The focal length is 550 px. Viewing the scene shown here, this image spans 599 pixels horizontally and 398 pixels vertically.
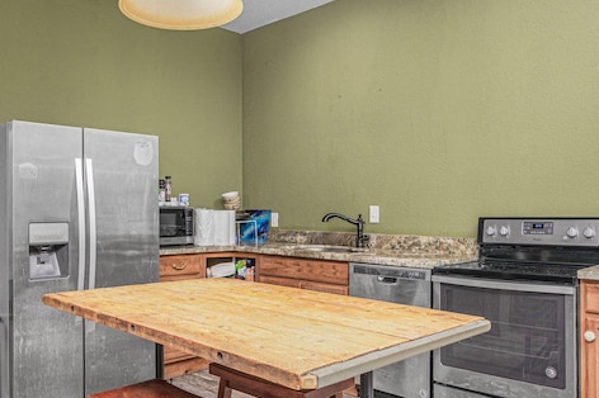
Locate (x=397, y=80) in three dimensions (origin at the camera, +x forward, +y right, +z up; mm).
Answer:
(3940, 705, 851)

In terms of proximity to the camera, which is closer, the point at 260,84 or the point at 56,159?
the point at 56,159

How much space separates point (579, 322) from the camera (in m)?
2.52

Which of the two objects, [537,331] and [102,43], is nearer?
[537,331]

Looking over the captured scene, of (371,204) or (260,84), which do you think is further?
(260,84)

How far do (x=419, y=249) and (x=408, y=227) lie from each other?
7.4 inches

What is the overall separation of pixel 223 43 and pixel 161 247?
209cm

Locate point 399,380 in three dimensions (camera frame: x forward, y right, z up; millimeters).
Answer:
(3157, 573, -1048)

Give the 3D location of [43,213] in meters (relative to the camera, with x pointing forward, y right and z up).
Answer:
(3.08, -1.44, -0.08)

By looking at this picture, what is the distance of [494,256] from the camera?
332 centimetres

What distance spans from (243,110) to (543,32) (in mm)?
2773

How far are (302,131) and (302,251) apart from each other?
1.31m

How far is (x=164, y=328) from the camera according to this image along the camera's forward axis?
153 cm

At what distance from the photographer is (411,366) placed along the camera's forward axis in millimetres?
3096

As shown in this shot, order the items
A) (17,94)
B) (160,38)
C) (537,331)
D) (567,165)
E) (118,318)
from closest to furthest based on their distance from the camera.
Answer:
(118,318)
(537,331)
(567,165)
(17,94)
(160,38)

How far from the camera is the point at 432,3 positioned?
3738 mm

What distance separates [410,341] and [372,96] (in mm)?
2952

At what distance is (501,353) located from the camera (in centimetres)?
272

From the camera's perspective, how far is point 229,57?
16.6ft

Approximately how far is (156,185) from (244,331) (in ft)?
7.64

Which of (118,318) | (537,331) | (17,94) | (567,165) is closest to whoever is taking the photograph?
(118,318)

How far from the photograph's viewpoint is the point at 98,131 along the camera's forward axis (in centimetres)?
333

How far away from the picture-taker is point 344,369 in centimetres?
118
